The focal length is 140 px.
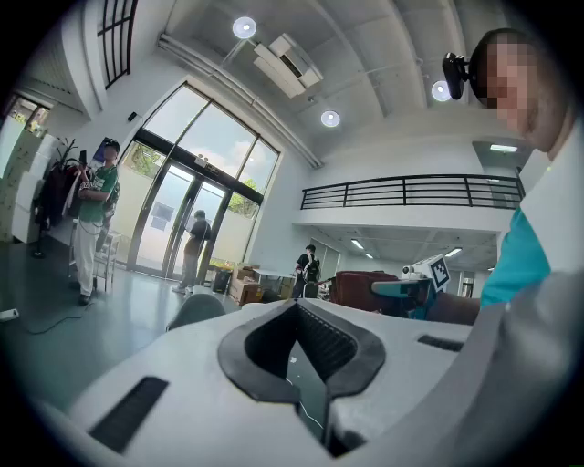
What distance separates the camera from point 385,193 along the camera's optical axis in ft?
9.177

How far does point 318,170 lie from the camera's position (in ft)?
14.535

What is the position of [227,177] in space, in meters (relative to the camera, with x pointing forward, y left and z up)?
(3.049, 1.589, 1.320)

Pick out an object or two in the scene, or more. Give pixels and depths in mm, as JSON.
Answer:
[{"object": "railed mezzanine", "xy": [411, 191], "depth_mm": 2382}]

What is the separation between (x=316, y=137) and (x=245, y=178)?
3.064 metres

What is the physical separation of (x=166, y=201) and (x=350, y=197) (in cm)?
424.4

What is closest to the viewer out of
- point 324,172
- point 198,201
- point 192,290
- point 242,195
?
point 192,290

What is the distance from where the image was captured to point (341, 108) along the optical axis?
3089mm

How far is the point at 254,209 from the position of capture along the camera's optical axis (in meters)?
3.696

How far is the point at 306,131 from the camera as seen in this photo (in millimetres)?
4187

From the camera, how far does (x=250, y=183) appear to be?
11.646 ft

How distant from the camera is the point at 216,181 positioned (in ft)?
9.460

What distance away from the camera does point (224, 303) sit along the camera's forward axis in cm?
235.9

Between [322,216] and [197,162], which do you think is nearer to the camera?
[197,162]

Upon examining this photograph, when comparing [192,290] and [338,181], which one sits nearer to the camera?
[192,290]

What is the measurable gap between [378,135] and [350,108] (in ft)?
3.657

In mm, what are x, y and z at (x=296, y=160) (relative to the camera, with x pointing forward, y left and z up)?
(4222, -99, 2312)

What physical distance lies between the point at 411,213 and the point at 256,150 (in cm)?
415.2
